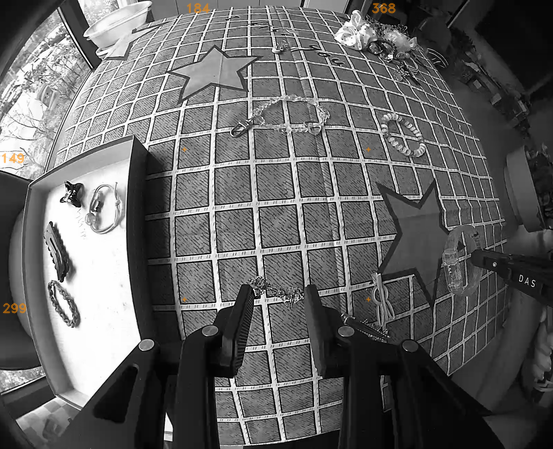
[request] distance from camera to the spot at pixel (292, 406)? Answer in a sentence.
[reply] I'd say 16.6 centimeters.
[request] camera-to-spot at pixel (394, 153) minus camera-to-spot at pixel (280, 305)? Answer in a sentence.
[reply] Depth difference is 3.9 centimeters.
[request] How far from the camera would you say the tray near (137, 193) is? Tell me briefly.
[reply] 16.3 centimeters or so.
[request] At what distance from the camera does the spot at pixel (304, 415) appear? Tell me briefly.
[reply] About 16.5 centimeters.
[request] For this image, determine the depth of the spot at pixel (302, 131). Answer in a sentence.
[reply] The depth is 20.6 centimeters.
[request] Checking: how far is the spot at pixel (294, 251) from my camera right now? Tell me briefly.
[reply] 18.9 centimeters or so.
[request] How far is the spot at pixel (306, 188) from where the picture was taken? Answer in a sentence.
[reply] It's about 19.7 centimeters away.
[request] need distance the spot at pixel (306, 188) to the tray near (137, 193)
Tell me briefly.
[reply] Best guess: 16.1 centimeters.
